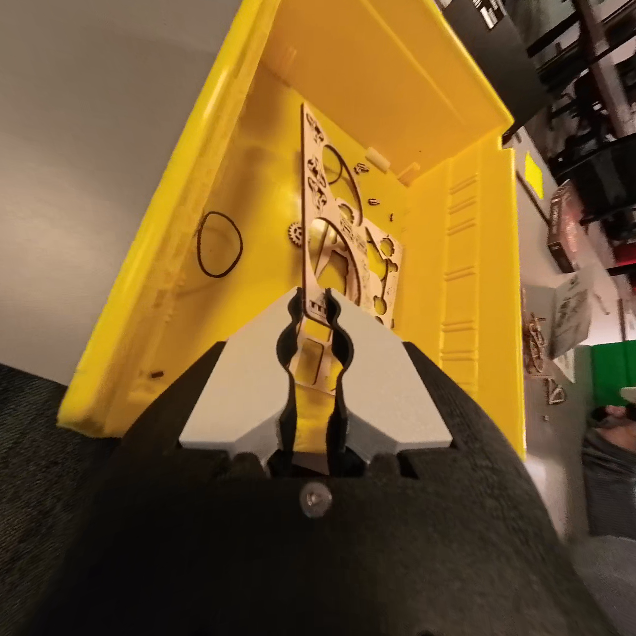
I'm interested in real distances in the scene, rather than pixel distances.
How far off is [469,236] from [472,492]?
22.4cm

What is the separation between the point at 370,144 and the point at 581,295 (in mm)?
454

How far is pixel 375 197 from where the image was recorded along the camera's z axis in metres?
0.274

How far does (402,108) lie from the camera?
23.7cm

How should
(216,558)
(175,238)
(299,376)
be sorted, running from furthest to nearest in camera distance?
(299,376), (175,238), (216,558)

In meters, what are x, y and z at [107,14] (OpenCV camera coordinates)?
(-0.129, -0.185, 0.163)

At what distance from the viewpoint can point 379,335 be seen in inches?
3.90

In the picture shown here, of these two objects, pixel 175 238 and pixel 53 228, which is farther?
pixel 53 228

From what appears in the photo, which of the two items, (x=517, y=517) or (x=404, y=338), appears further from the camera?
(x=404, y=338)

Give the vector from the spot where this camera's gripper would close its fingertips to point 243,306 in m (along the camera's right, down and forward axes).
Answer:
(-0.050, 0.007, 0.028)

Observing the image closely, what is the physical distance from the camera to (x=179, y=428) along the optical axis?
6.7cm

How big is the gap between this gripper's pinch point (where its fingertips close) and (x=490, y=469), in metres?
0.112

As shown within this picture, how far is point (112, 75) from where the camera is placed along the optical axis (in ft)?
0.524

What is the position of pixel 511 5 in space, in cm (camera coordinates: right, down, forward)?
(230.0, -371.9, 317.6)

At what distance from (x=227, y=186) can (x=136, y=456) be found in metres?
0.178

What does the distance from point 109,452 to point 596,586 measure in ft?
2.674

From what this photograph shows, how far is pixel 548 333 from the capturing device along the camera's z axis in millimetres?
479

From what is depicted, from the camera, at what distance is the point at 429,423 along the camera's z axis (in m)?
0.068

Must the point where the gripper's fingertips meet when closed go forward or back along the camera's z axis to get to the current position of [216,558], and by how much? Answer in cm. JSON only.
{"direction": "back", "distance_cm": 10.9}

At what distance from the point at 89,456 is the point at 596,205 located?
2918 mm

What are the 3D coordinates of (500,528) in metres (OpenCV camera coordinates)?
(0.033, 0.038, 0.049)

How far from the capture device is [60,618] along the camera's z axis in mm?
40

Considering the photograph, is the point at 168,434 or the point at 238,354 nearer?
the point at 168,434

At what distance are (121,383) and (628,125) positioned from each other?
311.0 cm

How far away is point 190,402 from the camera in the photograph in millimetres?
73

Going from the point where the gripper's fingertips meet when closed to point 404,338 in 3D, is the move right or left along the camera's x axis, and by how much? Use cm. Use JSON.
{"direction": "right", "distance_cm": 7.9}

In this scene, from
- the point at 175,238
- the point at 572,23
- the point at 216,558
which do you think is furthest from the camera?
the point at 572,23
